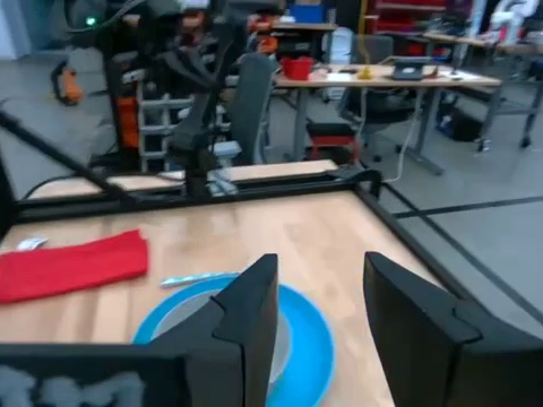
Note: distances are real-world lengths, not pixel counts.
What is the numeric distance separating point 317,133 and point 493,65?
195.4 centimetres

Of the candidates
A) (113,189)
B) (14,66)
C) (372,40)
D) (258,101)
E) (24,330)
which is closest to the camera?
(24,330)

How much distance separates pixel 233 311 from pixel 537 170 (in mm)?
3964

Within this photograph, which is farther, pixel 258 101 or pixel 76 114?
pixel 76 114

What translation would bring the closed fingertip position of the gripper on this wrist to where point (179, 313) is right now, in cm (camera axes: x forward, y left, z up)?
(35.8, 13.1, -12.1)

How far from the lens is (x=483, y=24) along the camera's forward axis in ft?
11.601

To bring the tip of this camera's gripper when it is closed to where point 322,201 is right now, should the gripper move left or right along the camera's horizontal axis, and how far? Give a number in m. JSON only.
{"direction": "right", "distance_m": 0.104}

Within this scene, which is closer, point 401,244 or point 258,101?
point 401,244

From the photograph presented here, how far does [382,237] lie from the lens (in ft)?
2.365

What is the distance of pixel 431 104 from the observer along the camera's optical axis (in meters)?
3.071

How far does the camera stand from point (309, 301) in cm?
51.5

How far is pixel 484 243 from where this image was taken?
2213mm

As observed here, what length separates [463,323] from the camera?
6.2cm

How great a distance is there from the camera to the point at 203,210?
2.573 ft

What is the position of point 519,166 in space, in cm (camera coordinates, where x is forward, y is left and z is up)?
(326.1, -228.3, 33.8)

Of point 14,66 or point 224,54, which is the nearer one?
point 224,54

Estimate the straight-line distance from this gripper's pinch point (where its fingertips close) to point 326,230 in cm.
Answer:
64.0

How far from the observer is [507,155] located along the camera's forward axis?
11.404 ft

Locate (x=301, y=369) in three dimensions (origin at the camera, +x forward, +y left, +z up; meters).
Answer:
(0.445, -0.037, -0.203)

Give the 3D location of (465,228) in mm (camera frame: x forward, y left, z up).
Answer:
(2339, -1269, -167)

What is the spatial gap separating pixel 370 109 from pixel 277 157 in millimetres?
862

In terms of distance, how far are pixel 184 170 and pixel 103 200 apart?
7.12 inches

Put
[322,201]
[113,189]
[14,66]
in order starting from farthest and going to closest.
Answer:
[14,66] → [322,201] → [113,189]

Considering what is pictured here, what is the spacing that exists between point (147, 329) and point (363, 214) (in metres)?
0.505

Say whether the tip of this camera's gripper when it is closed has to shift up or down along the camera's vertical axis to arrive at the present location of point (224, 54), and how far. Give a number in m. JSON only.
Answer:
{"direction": "up", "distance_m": 0.307}

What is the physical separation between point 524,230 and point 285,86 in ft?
6.069

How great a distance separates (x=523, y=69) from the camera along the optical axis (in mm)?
5123
